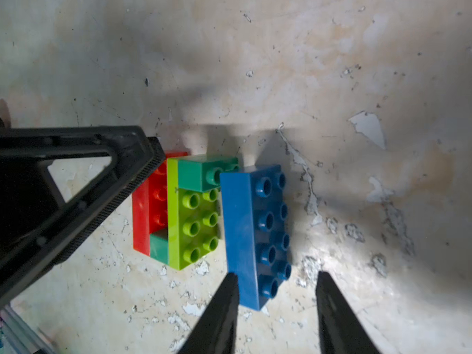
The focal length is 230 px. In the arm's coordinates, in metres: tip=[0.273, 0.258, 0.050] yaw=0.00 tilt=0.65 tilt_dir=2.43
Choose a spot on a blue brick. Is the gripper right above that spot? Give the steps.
Blue brick: at (251, 231)
Going straight down, the gripper lands at: (306, 247)
Offset right in the picture: about -0.014 m
Offset up in the picture: about 0.016 m
Picture right, in the arm's axes = (cos(yaw), sin(yaw)) = (cos(0.00), sin(0.00)) = (1.000, 0.000)
Picture up, in the arm's axes = (-sin(yaw), cos(yaw)) = (0.000, 1.000)
Move = offset right * picture right + offset up * picture up = -0.014 * (1.000, 0.000) + 0.016 * (0.000, 1.000) = (-0.014, 0.016) m
Target = tip + move = (0.273, 0.258) + (-0.014, 0.016) = (0.259, 0.274) m
Distance to move = sqrt((-0.014)^2 + 0.016^2) = 0.021 m
Lined up (within 0.02 m)? 0.021 >= 0.02, so no
